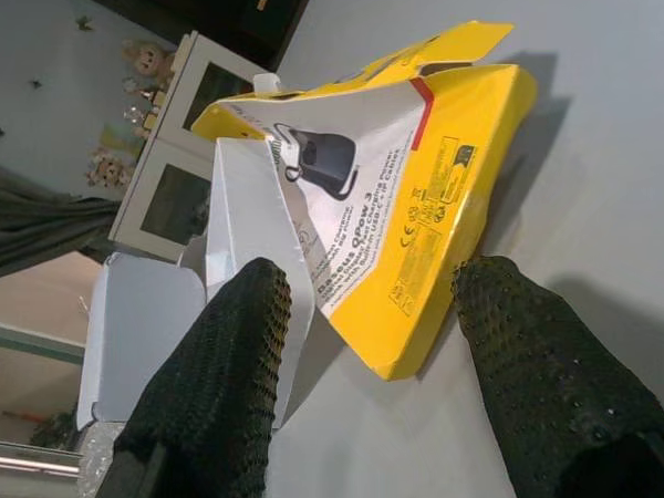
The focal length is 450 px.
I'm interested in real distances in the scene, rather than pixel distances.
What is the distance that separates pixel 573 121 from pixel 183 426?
124 millimetres

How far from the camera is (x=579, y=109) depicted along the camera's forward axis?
4.87 inches

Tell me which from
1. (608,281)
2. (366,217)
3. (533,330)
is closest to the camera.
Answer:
(533,330)

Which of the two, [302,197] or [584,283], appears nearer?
[584,283]

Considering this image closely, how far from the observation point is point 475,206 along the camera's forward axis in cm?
12.9

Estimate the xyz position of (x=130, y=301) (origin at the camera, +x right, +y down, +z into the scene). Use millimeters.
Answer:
(-118, 31, 264)

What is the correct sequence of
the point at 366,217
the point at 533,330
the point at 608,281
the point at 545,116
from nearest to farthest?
1. the point at 533,330
2. the point at 608,281
3. the point at 545,116
4. the point at 366,217

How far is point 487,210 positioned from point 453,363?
46mm

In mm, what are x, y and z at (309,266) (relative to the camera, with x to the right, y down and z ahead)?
(-11, 8, 208)

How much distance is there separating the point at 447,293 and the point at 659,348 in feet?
0.198

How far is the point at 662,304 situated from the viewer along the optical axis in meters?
0.086

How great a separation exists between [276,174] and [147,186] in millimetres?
1150

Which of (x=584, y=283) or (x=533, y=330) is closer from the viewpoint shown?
(x=533, y=330)

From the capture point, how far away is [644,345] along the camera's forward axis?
0.279ft

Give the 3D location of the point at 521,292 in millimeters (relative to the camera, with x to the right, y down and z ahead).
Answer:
(34, 8, 81)

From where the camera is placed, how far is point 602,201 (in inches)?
4.27

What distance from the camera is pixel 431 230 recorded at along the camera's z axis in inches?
5.46

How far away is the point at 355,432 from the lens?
163mm

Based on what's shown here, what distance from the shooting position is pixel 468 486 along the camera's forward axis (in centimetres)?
11.2

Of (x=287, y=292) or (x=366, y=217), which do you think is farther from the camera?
(x=366, y=217)

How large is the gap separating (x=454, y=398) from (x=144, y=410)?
0.294 feet

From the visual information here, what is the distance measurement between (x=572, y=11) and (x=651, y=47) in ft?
0.121

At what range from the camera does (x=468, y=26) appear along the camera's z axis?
143mm
